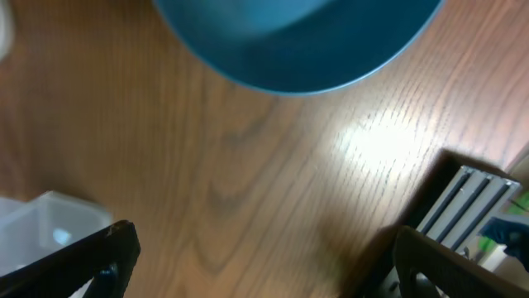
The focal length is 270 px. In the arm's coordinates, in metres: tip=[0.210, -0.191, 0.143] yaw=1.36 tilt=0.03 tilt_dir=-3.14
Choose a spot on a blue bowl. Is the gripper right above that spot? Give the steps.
Blue bowl: pixel (293, 46)
Going straight down, the gripper lands at: (264, 119)
Offset right in the image ≈ 0.022 m
Offset up in the image ≈ 0.061 m
Image right, in the arm's axes = (cos(yaw), sin(yaw)) = (cos(1.36), sin(1.36)) = (0.209, 0.978)
Image up, in the arm's axes = (-sin(yaw), cos(yaw)) = (-0.978, 0.209)
Move = offset right · image right + offset up · image up = 0.022 · (0.209, 0.978) + 0.061 · (-0.978, 0.209) = (-0.055, 0.034) m
Target = tip + move = (0.210, -0.191) + (-0.055, 0.034) = (0.155, -0.157) m
Distance to move = √((-0.055)² + 0.034²) = 0.065 m
Lined up (within 0.02 m)? 0.065 ≥ 0.02, so no
